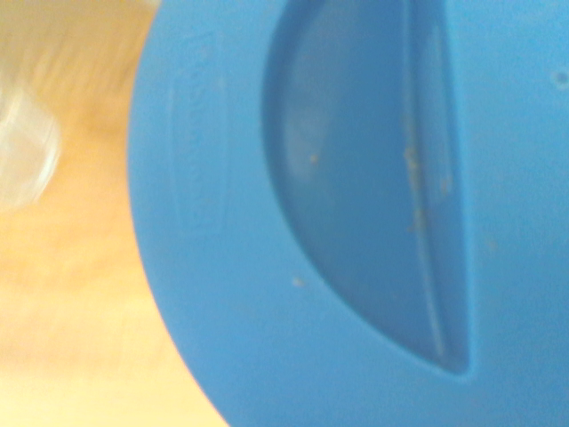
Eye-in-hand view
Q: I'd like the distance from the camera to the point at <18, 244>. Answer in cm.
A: 39.4 cm.
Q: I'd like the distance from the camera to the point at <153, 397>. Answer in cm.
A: 36.7 cm.
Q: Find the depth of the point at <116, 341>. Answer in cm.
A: 37.5 cm.
